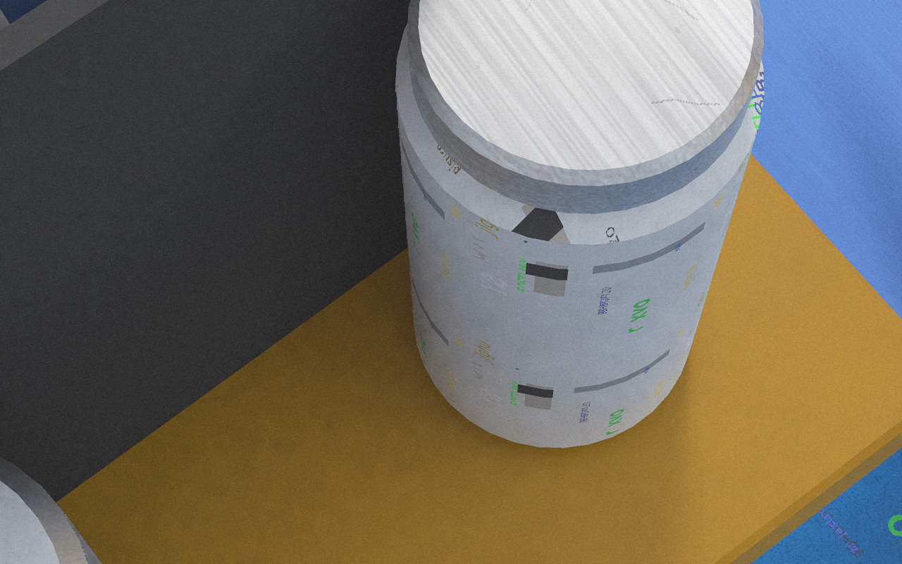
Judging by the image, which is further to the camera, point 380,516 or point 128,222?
point 380,516

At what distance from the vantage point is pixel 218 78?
0.333 metres

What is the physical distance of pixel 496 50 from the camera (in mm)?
318

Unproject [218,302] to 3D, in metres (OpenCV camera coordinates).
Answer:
(-0.051, 0.005, 0.409)

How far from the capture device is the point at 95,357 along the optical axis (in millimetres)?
388

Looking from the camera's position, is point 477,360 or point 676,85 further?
point 477,360

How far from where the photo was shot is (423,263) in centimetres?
37.7

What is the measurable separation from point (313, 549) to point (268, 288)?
0.204 ft

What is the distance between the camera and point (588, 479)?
436 mm

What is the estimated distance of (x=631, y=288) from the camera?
348mm

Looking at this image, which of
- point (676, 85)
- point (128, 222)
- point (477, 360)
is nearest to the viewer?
point (676, 85)

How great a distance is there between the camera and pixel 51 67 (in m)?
0.294

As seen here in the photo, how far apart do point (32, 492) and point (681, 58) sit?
136mm

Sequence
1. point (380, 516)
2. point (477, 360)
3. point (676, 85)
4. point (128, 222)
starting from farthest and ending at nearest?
point (380, 516)
point (477, 360)
point (128, 222)
point (676, 85)

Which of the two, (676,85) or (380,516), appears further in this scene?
(380,516)

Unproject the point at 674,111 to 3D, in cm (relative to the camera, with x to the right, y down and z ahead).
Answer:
(3.8, -2.9, 31.3)

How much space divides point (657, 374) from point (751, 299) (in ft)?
0.181

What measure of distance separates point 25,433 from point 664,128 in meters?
0.162

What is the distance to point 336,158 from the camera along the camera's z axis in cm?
39.2

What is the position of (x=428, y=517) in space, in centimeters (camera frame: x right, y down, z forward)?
(-0.5, 5.5, 43.3)

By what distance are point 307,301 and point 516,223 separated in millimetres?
127

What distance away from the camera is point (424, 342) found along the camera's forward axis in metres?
0.424

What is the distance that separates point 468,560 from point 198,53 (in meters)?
0.157
